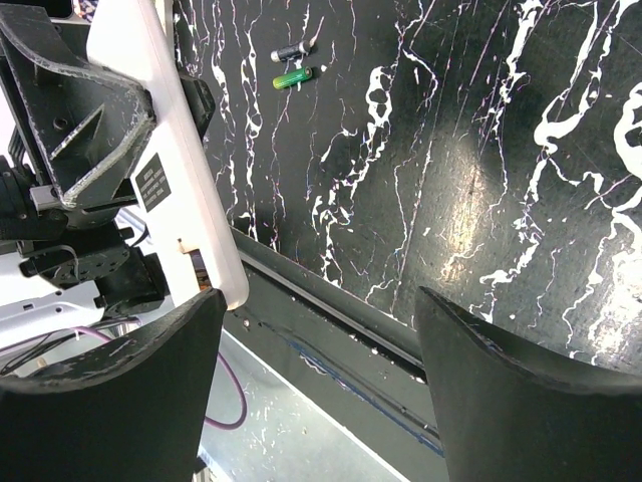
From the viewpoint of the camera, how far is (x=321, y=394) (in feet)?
1.47

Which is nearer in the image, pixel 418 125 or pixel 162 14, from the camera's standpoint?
pixel 418 125

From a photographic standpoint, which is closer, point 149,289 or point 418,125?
point 418,125

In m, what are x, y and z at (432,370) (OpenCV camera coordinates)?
(0.034, 0.039, 0.124)

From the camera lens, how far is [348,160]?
341 millimetres

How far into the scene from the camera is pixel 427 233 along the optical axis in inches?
12.09

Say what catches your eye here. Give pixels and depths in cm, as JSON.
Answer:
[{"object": "table", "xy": [482, 152], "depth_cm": 26.3}]

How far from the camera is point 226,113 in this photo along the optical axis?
443 millimetres

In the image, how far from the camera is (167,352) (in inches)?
3.68

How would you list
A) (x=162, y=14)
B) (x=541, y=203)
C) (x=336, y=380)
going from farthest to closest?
(x=162, y=14)
(x=336, y=380)
(x=541, y=203)

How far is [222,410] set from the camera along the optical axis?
2.112 ft

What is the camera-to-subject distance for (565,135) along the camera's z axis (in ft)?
0.75

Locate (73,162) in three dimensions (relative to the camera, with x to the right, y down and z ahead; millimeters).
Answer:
(-117, -39, 182)

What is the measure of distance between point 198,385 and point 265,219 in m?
0.34

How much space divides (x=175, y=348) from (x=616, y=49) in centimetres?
25.1

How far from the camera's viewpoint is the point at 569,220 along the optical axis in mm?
238

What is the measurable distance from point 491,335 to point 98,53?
18.7 cm

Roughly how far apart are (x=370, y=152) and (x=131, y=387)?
27.9 cm
